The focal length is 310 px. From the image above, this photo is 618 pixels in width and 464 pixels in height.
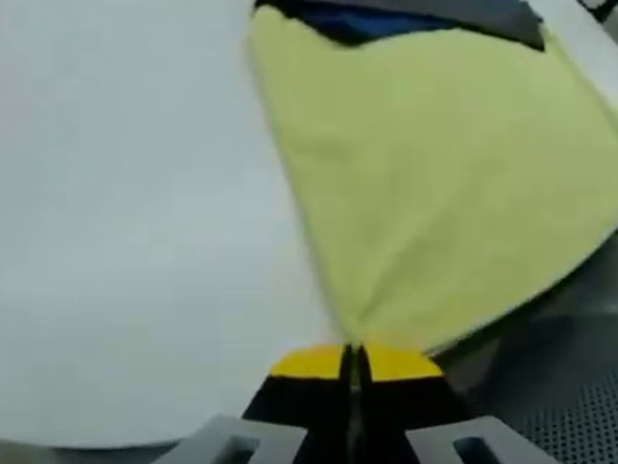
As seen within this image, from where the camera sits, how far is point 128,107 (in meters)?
0.16

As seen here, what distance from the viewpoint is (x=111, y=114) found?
155 mm

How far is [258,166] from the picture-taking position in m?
0.15

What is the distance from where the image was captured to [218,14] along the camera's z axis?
191mm

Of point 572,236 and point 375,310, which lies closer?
point 375,310

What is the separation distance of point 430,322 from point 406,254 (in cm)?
3.4

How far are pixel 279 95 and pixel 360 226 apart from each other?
87mm

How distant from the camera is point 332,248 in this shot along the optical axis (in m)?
0.14

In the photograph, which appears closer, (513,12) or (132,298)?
(132,298)

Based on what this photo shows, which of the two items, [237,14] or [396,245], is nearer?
[396,245]

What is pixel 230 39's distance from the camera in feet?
0.59

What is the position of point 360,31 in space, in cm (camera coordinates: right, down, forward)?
(3.3, -14.2, 18.9)

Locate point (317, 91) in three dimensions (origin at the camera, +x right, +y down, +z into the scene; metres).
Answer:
(0.004, -0.081, 0.168)

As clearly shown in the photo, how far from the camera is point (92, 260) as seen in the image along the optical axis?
5.05 inches

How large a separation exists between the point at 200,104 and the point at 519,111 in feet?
0.71

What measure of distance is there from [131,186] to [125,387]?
9.7 centimetres

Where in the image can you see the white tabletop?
[73,190]

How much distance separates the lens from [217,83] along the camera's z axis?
166 mm
